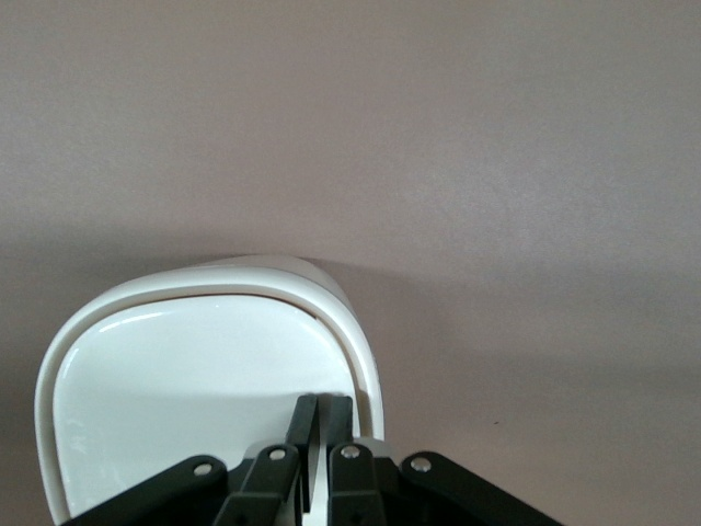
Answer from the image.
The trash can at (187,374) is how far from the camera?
154 mm.
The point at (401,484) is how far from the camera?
101 mm.
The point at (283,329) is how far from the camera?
150 mm.
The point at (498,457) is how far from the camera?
302 mm.
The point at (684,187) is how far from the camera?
284 mm.
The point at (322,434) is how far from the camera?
151 mm.
